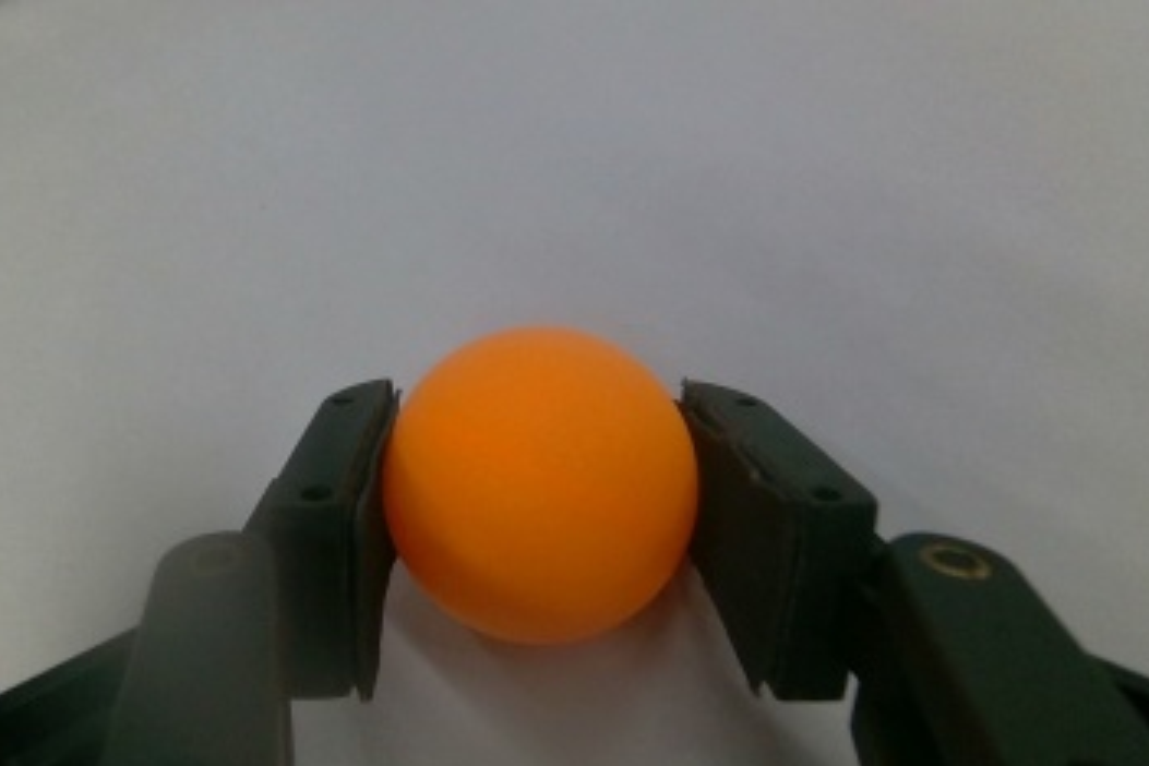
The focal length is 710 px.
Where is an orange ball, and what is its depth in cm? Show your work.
Location: (538, 466)
Opposite edges: (540, 328), (540, 643)
Size in the image = 643 - 328 = 315 px
True size ≈ 3.4 cm
Depth = focal length × true size / size in the image = 710 × 3.4 / 315 = 7.7 cm
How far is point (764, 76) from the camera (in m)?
0.155
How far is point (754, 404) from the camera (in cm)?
8.8
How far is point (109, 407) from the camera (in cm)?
13.0
